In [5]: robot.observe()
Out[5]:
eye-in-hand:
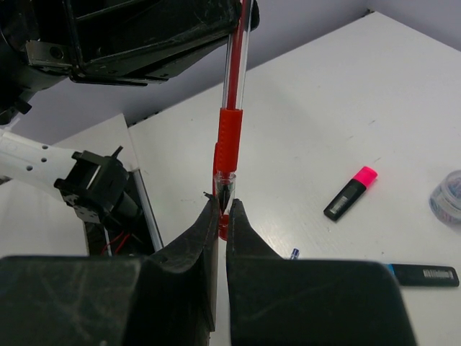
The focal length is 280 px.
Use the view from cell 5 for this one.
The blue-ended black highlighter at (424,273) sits 0.347 m from the camera.
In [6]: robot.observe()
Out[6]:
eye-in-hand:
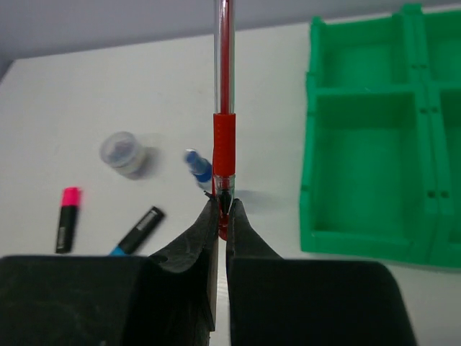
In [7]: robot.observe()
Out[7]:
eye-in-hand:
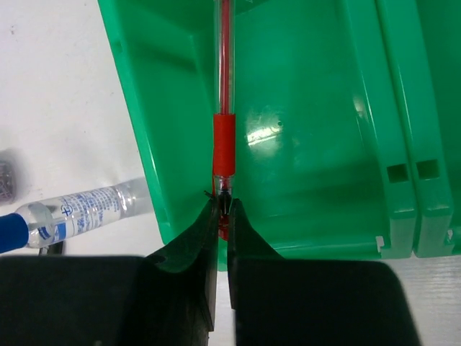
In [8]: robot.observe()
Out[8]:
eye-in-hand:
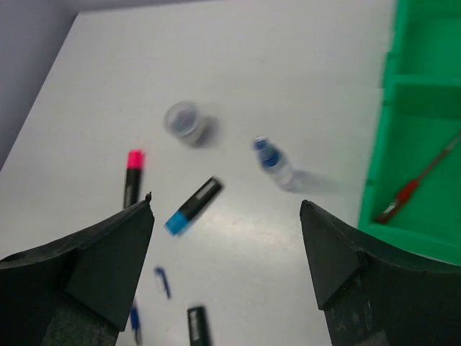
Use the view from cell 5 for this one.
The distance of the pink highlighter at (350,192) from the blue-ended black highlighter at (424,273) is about 0.139 m.
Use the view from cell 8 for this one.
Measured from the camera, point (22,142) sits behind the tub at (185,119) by 0.228 m.
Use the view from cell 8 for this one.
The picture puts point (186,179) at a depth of 0.455 m.
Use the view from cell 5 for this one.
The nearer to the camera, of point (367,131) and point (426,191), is point (426,191).
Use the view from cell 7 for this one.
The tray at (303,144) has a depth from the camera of 0.191 m.
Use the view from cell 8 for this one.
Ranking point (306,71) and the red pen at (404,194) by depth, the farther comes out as point (306,71).
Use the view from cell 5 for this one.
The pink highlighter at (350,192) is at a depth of 0.430 m.
